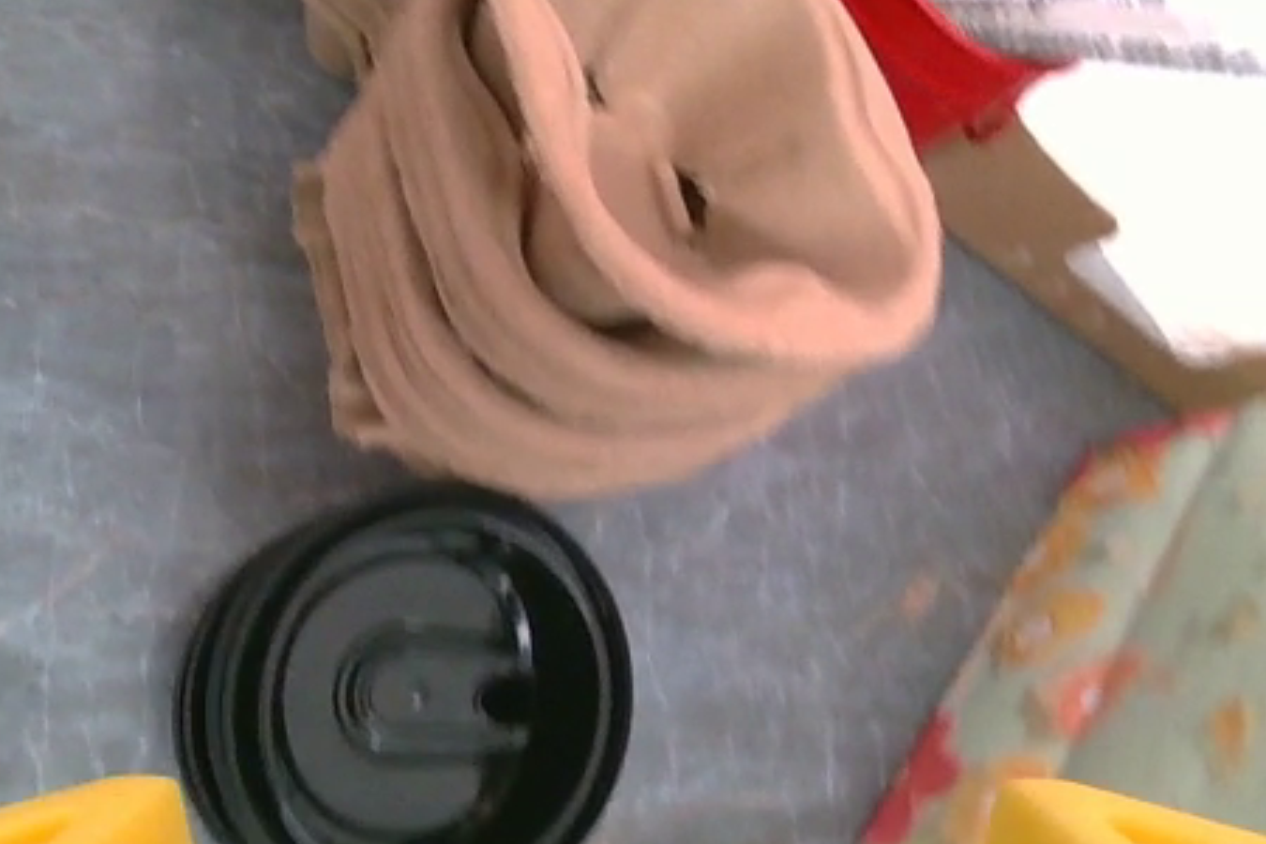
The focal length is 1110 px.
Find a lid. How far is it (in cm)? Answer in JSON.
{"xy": [400, 707], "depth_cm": 23.8}
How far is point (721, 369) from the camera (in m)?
0.202
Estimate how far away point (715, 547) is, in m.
0.339
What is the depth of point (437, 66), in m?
0.197
